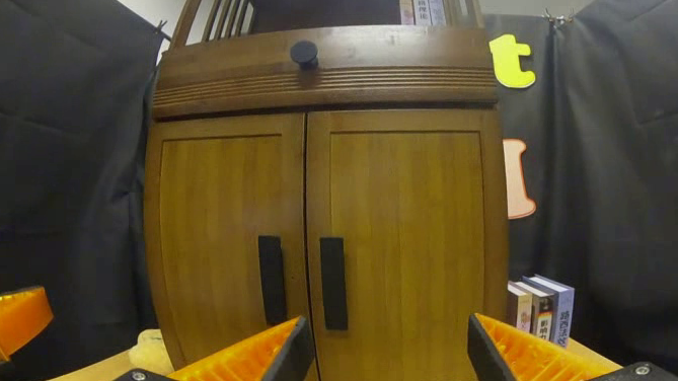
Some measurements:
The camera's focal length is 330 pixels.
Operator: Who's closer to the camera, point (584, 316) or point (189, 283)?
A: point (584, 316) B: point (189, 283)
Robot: B
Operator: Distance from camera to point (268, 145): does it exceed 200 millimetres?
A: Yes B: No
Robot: A
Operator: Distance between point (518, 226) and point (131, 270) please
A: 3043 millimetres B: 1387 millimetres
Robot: B
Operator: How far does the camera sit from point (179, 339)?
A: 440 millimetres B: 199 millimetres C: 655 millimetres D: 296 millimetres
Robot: A
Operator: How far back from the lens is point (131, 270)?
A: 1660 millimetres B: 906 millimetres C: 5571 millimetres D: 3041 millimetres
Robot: B
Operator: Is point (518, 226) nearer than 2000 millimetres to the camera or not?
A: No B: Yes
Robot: B
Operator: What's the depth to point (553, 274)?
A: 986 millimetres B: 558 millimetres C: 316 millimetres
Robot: A
